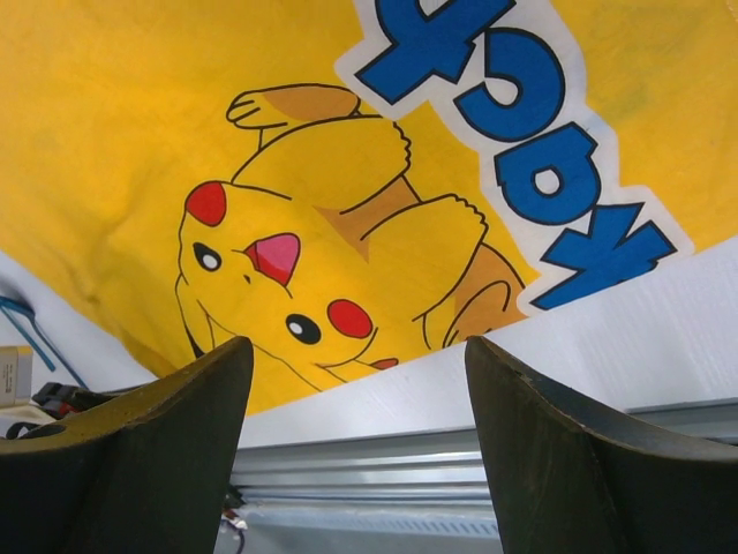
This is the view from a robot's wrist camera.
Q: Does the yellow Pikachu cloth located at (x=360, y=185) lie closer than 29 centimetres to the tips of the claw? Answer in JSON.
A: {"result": true}
